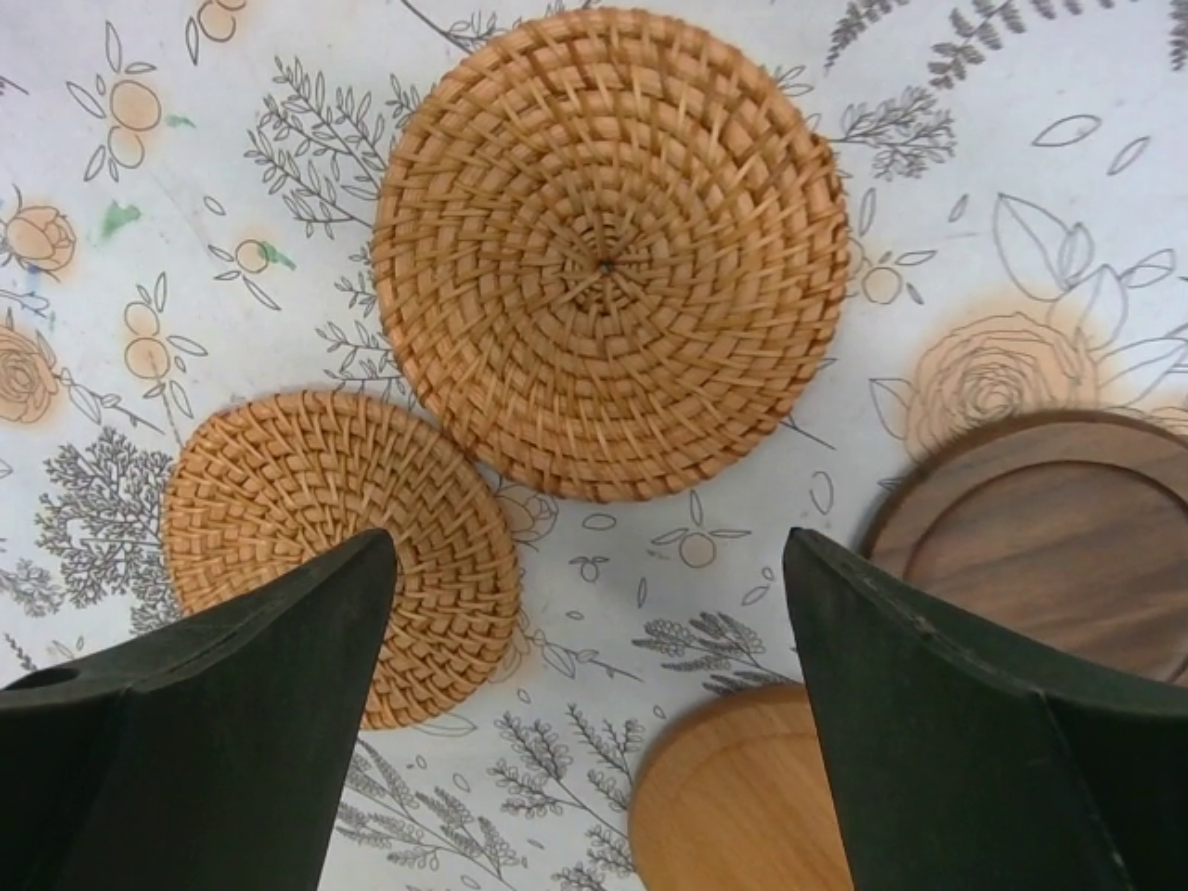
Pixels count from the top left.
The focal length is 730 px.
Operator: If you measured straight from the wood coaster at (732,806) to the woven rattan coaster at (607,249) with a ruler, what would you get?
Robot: 14.9 cm
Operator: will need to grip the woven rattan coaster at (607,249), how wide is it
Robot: 10.5 cm
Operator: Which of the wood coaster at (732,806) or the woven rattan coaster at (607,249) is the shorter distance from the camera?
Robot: the woven rattan coaster
